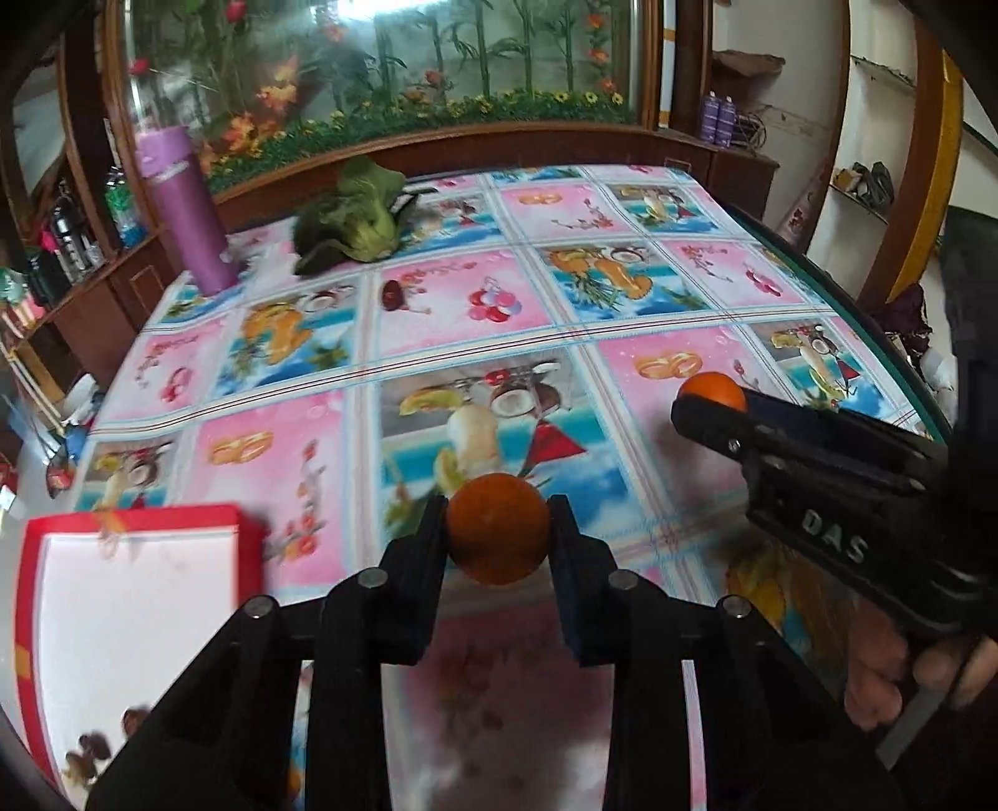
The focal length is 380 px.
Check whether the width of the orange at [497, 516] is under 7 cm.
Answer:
yes
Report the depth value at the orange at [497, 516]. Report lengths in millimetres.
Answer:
about 100 mm
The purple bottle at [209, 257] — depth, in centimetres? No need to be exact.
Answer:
about 32 cm
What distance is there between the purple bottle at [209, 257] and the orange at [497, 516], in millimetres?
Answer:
about 446 mm
